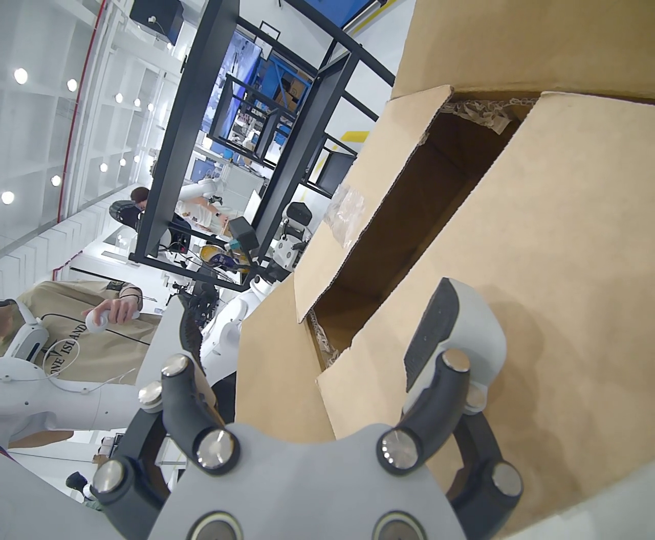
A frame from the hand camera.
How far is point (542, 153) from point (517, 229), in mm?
40 mm

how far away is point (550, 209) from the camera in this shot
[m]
0.100 m

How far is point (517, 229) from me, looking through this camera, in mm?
110 mm

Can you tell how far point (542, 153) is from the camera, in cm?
10.9 cm

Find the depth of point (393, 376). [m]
0.143 m

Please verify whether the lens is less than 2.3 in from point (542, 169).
no

